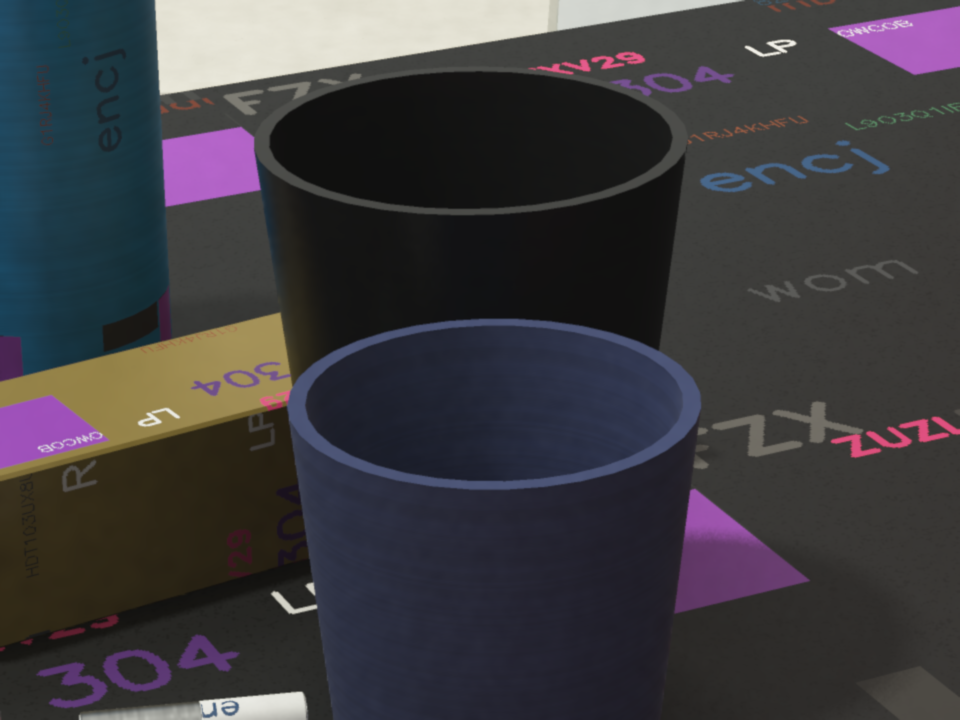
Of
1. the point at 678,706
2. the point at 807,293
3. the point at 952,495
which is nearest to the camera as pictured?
the point at 678,706

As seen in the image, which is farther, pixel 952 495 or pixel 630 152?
pixel 952 495

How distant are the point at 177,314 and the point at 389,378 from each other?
0.920 ft

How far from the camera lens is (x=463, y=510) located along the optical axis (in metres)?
0.542

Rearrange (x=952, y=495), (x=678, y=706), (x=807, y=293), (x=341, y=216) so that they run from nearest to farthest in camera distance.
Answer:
(x=341, y=216), (x=678, y=706), (x=952, y=495), (x=807, y=293)

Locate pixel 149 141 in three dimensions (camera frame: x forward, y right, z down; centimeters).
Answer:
(80.3, -7.8, -5.2)

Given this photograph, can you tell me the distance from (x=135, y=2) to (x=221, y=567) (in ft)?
0.462

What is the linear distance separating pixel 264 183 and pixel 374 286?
0.034 meters

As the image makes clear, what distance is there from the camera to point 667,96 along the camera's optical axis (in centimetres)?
102.1

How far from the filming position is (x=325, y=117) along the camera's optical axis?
0.689 m

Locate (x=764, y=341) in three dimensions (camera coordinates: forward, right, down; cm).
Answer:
(85.0, 7.1, -0.5)

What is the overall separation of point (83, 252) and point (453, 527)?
272 mm

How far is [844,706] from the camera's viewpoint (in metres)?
0.681

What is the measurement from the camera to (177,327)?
862mm

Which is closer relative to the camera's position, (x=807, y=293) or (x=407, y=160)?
(x=407, y=160)

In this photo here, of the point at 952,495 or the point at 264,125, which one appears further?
the point at 952,495

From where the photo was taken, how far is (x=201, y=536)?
0.725 m

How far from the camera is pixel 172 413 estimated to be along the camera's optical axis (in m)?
0.720

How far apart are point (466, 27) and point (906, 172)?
1668 mm

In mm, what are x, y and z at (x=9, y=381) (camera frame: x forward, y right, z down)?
(736, -102, 5)

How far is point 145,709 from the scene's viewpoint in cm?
66.2

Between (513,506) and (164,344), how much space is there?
0.227 metres

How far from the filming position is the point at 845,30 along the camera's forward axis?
3.533ft
